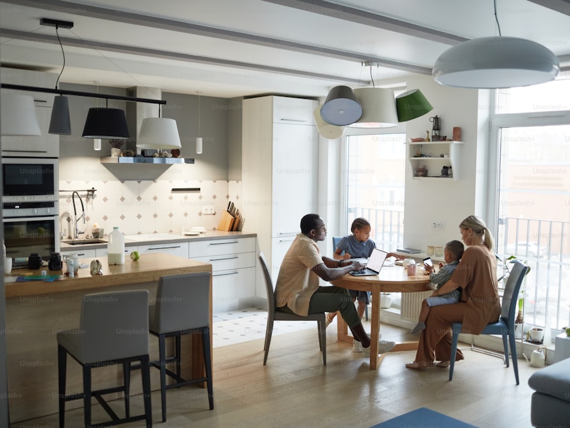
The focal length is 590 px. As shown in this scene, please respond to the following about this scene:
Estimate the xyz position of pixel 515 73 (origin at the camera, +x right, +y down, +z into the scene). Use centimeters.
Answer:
(94, -58, 239)

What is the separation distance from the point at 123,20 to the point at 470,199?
134 inches

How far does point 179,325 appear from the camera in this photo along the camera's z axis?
3.72 metres

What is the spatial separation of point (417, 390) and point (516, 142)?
248cm

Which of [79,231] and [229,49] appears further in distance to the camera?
[79,231]

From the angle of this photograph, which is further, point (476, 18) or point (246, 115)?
point (246, 115)

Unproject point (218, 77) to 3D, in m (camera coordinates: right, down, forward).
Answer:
(-0.67, -1.37, 5.94)

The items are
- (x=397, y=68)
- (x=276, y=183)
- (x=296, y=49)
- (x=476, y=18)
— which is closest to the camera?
(x=476, y=18)

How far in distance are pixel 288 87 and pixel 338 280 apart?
2.65 metres

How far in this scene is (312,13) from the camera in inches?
145

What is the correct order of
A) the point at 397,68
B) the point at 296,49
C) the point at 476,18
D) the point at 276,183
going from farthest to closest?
the point at 276,183, the point at 397,68, the point at 296,49, the point at 476,18

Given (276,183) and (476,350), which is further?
(276,183)

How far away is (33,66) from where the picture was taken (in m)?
5.15

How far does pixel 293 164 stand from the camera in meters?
6.84

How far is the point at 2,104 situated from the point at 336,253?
126 inches

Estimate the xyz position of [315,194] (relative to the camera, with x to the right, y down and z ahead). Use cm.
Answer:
(37, -24, 710)

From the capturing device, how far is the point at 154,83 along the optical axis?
19.7 feet

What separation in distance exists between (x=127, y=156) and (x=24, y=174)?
1.22 metres

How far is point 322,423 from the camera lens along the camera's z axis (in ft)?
12.2

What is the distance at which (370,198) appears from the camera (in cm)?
672

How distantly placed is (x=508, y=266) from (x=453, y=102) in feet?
5.27

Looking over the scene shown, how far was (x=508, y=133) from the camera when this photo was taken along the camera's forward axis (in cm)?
538

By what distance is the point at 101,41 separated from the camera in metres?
4.58
